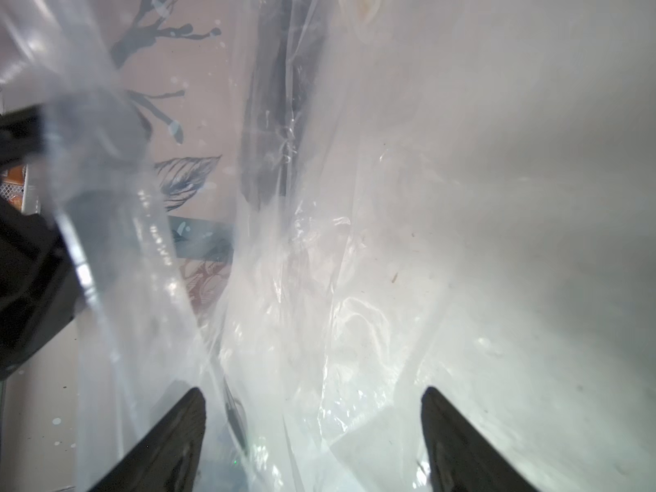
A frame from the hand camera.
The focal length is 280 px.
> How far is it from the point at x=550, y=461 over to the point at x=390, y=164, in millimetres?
176 millimeters
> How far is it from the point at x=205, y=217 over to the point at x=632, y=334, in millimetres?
622 millimeters
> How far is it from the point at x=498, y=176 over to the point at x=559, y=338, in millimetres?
77 millimeters
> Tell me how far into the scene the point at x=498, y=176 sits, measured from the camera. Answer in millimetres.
154 millimeters
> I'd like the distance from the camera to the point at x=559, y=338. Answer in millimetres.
127 millimeters
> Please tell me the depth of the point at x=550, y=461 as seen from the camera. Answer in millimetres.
125 millimeters
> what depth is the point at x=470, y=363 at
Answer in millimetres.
155 millimeters
